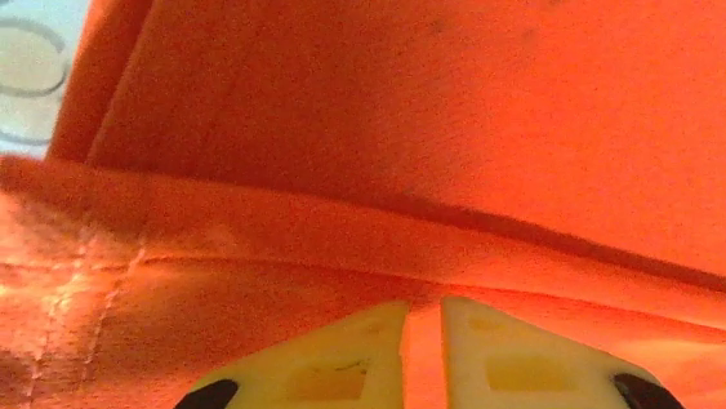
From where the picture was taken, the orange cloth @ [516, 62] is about 0.100 m away.
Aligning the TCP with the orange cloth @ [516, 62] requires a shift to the right.
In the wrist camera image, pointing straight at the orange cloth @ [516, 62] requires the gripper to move up.
